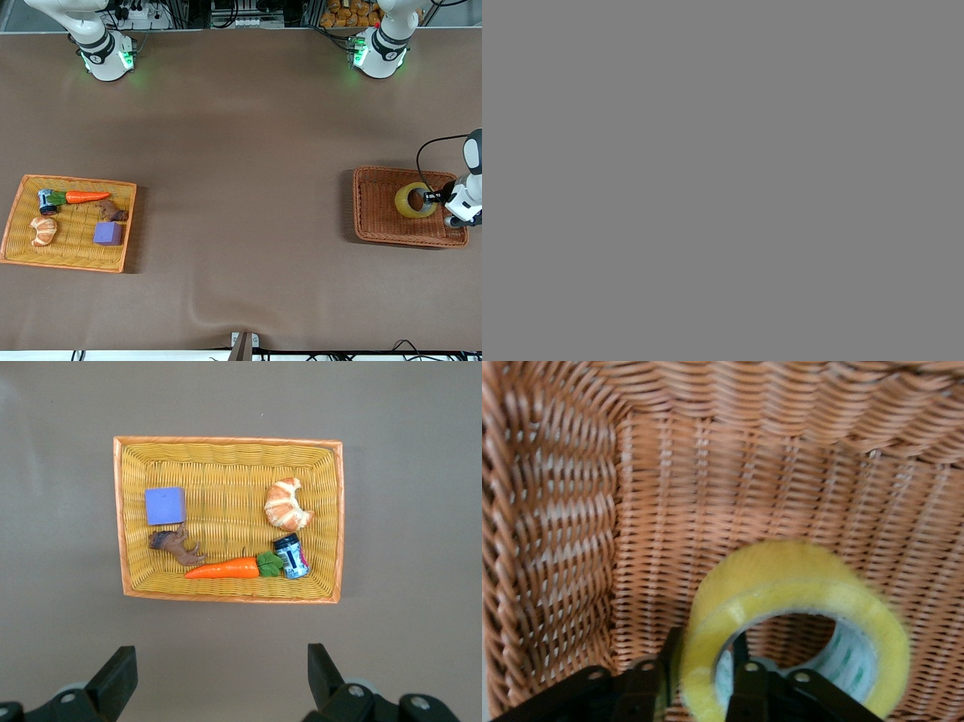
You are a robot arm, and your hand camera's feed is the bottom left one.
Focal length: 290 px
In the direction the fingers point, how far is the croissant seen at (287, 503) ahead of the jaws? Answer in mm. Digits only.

365

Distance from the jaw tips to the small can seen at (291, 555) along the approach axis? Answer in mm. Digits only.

360

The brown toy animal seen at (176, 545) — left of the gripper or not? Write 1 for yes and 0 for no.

1

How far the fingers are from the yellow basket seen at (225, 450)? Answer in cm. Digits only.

41

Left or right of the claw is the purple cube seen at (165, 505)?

left

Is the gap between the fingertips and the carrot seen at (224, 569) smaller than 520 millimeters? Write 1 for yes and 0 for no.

1

